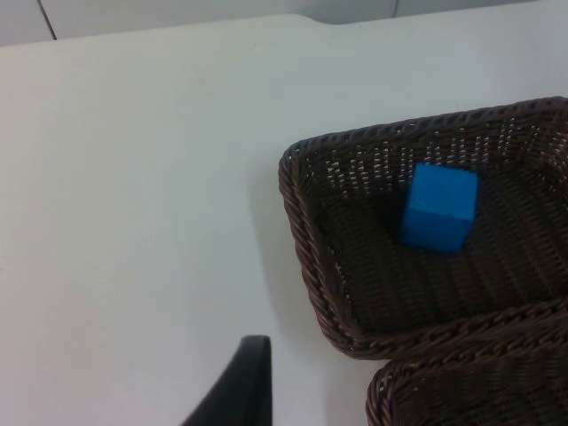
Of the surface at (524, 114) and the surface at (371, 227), the surface at (524, 114) is higher.
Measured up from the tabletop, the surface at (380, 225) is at 0.016 m.
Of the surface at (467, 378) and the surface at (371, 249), the surface at (467, 378) is higher.
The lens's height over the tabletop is 0.422 m.
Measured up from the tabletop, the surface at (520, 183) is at 0.015 m.
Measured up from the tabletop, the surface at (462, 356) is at 0.062 m.
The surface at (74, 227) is 0.000 m above the tabletop.
